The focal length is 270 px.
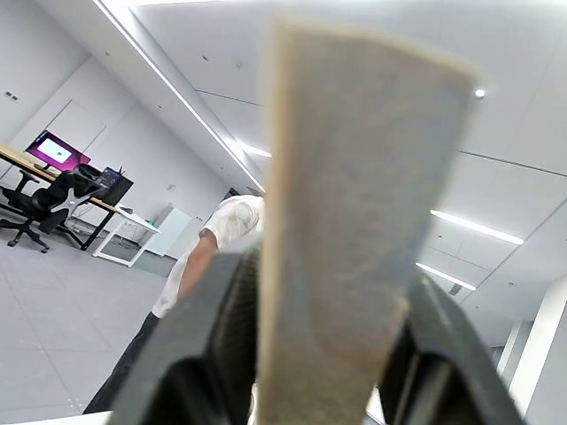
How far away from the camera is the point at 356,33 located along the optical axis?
40 millimetres

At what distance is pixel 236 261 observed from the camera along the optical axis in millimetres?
65

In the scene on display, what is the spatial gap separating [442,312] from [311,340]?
29mm

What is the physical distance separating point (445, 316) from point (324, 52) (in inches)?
2.20

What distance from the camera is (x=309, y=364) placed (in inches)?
2.31

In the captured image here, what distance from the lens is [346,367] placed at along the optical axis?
59 millimetres

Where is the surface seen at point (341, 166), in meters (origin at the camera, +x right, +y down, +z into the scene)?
(0.008, -0.010, 0.047)

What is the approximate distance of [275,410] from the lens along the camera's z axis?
65 mm

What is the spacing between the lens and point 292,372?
61 mm

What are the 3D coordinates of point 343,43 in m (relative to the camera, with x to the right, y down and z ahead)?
(0.007, -0.027, 0.040)

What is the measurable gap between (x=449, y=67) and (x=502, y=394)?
0.055m

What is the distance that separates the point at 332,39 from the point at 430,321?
56 millimetres

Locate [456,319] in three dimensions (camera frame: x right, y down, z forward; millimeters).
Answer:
(34, 20, 57)

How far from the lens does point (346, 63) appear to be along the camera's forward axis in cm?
4.1

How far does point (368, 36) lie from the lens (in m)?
0.040

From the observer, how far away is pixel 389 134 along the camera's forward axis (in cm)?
4.5
